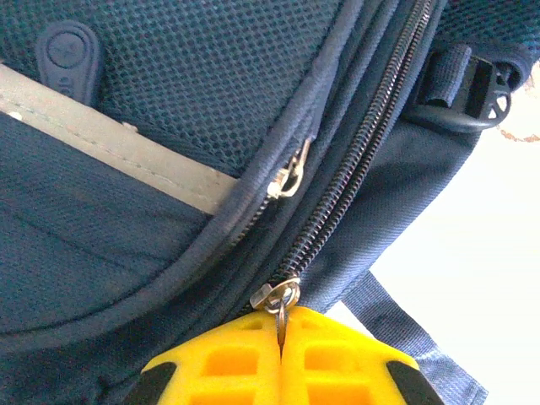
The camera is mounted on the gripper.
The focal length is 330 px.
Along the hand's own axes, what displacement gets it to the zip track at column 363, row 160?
Right 1.0 inches, up 1.6 inches, forward 1.0 inches
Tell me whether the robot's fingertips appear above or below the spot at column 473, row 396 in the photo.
Above
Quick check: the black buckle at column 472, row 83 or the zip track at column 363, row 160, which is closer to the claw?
The zip track
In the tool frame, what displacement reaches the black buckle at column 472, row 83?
Right 2.9 inches, up 2.3 inches, forward 2.5 inches
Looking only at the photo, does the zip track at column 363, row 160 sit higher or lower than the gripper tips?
Higher
